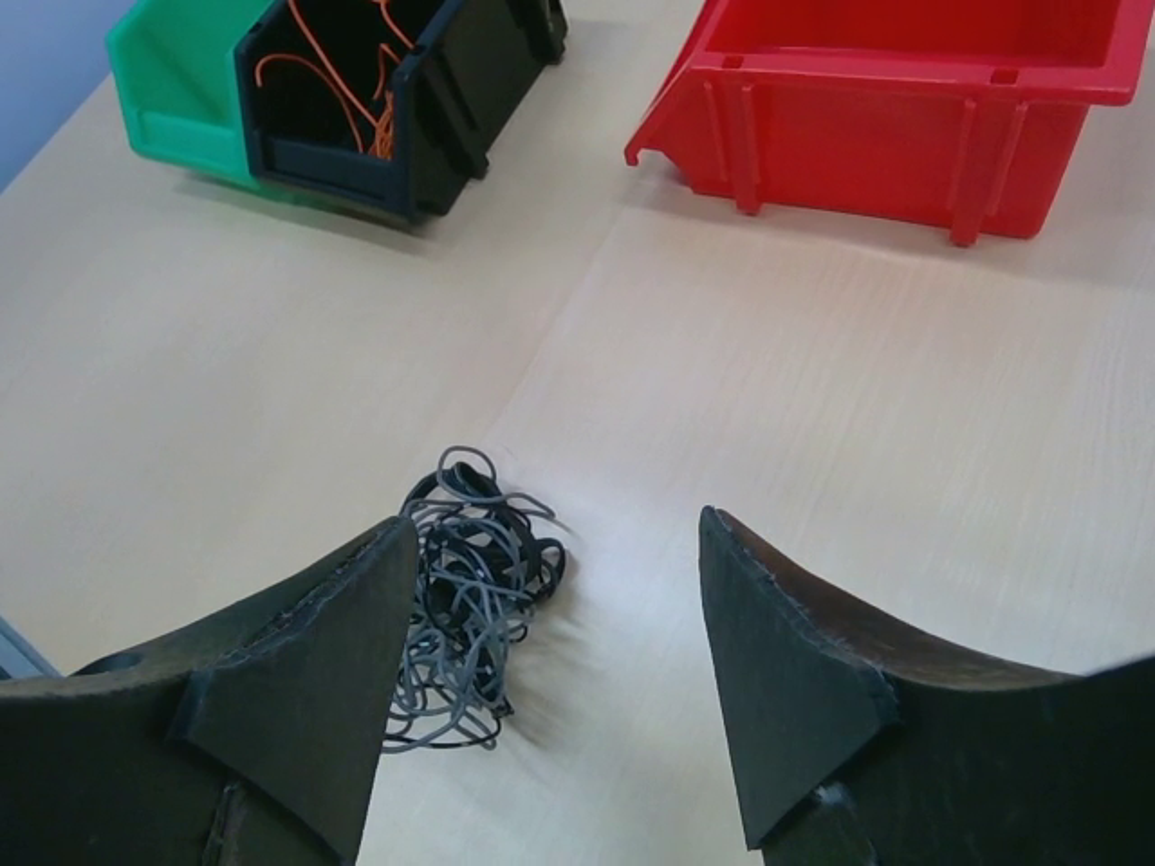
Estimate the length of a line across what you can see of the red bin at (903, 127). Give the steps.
Real size: about 15.8 cm
Edges: (641, 123), (1083, 123)
Apparent size = 1083 - 641 = 442 px
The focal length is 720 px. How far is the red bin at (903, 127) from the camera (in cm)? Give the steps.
Depth = focal length * real size / apparent size = 720 * 15.8 / 442 = 25.7 cm
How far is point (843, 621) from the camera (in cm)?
8.7
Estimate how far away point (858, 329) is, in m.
0.283
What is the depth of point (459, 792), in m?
0.251
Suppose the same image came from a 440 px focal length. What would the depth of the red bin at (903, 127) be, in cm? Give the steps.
Depth = focal length * real size / apparent size = 440 * 15.8 / 442 = 15.7 cm
